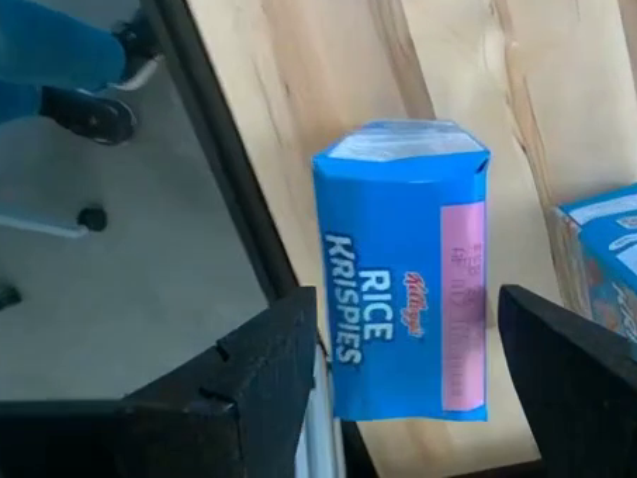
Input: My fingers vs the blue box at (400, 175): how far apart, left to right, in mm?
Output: left: 4 millimeters
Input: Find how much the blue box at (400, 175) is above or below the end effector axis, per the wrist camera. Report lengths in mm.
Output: up: 31 millimeters
